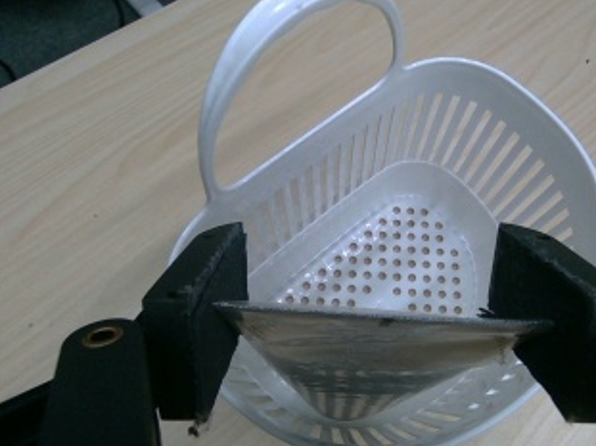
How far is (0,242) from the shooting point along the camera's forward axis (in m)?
0.258

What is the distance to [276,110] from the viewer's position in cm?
29.1

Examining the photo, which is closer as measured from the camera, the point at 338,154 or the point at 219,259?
the point at 219,259

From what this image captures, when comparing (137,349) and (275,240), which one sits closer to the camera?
(137,349)

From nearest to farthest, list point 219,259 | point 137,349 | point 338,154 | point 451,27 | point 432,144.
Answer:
1. point 137,349
2. point 219,259
3. point 338,154
4. point 432,144
5. point 451,27

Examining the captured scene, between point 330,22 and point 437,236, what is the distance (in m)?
0.192

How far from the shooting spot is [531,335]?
0.257ft

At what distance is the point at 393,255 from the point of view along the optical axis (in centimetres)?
23.8

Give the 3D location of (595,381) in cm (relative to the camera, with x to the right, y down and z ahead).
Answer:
(5.1, 2.7, 6.6)

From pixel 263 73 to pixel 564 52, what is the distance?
0.754 feet

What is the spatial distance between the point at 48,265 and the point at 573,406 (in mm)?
263

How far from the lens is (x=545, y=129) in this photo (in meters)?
0.160

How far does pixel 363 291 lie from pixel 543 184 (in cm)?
10.7

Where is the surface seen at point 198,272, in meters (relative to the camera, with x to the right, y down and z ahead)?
(-0.018, 0.009, 0.080)

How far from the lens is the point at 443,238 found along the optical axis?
0.241 metres

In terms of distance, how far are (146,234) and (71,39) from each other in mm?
1273

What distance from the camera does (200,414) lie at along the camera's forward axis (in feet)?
0.246

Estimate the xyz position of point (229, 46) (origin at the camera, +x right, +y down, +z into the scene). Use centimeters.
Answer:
(-1.7, -4.5, 10.8)

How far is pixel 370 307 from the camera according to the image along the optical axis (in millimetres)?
227

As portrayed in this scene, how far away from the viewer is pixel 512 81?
162 mm

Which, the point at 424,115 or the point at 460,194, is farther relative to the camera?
the point at 460,194

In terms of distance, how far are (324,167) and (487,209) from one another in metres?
0.095

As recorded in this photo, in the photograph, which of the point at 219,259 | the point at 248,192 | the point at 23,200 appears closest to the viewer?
the point at 219,259
